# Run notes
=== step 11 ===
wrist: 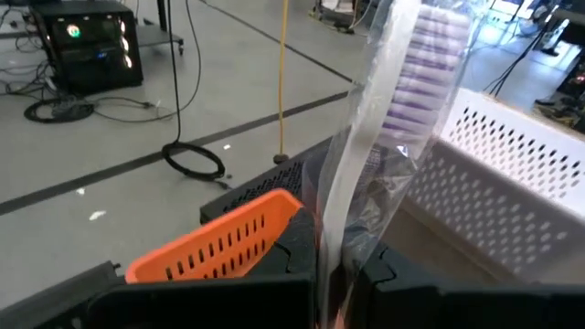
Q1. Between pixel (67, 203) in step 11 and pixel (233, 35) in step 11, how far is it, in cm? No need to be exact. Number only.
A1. 251

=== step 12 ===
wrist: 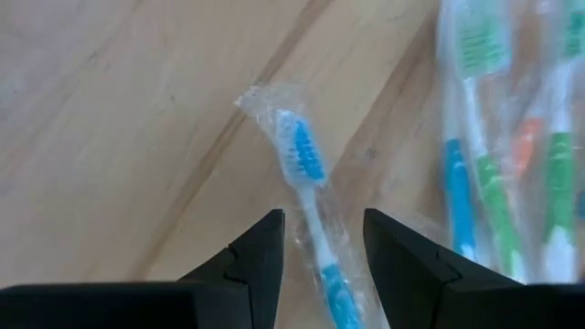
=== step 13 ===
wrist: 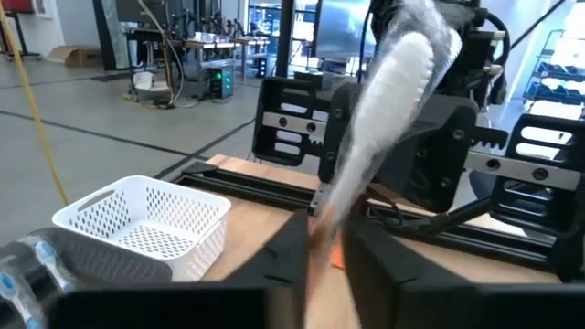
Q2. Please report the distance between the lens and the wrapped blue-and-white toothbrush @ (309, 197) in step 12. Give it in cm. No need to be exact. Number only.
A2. 12

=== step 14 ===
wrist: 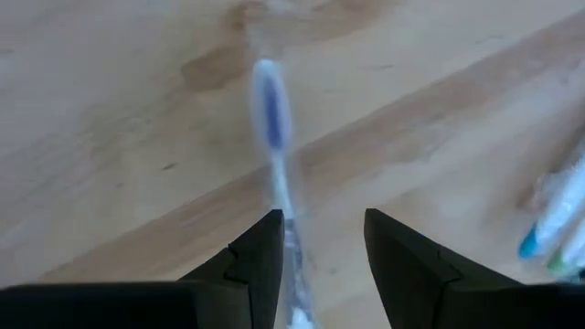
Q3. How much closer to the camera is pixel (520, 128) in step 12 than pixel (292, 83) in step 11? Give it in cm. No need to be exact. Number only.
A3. 234

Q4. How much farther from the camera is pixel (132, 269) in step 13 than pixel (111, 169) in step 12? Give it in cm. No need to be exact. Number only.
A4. 25

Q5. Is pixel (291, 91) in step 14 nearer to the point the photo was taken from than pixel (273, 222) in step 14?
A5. no

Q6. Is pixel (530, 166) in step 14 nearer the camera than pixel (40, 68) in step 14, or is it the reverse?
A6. pixel (40, 68) in step 14

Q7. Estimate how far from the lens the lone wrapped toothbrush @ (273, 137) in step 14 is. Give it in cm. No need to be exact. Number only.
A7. 12

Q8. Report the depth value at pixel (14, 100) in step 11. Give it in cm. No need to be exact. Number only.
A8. 173

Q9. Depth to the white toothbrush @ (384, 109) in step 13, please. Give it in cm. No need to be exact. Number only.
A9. 10

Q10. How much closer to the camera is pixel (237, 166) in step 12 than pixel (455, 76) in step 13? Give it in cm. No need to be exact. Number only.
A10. 6

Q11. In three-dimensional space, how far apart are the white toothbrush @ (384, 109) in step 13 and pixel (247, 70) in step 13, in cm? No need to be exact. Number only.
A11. 581

